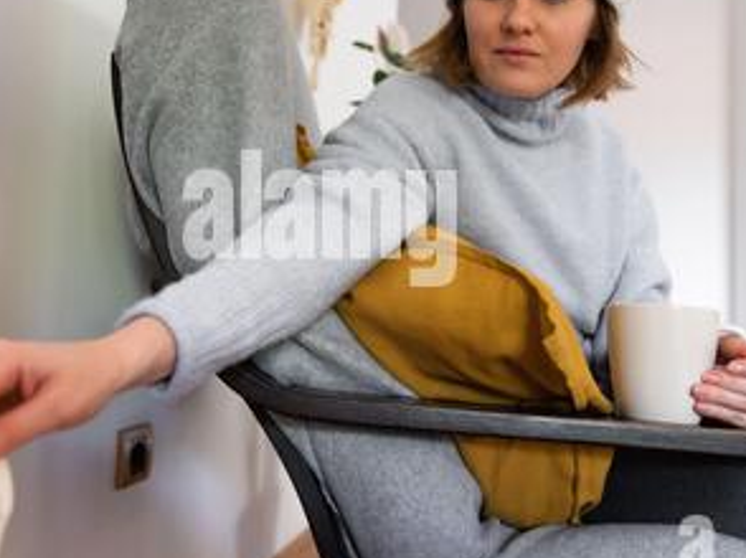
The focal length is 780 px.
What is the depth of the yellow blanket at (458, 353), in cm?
69.6
